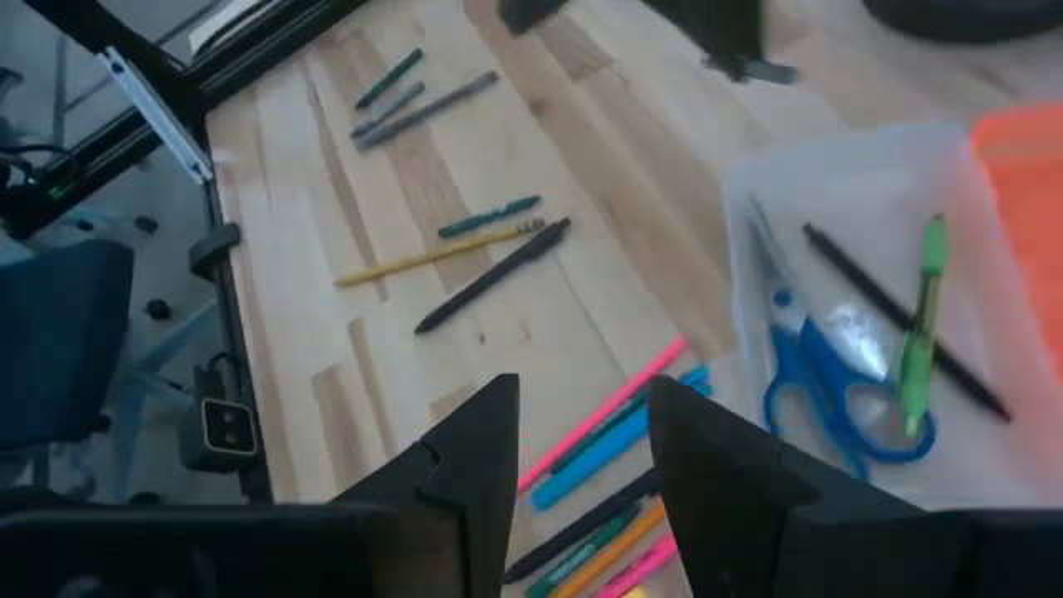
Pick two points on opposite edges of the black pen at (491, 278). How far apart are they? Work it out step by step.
Actual size ≈ 14.3 cm
Endpoints: (418, 332), (571, 221)
Size in pixels = √((571 - 418)² + (332 - 221)²) = 189 px
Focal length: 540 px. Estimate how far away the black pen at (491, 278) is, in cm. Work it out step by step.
Distance = focal length × actual size / size in pixels = 540 × 14.3 / 189 = 40.9 cm
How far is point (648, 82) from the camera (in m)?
0.434
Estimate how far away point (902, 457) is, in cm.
27.1
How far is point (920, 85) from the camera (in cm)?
35.9
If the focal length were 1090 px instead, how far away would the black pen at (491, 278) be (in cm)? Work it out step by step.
Distance = focal length × actual size / size in pixels = 1090 × 14.3 / 189 = 82.5 cm
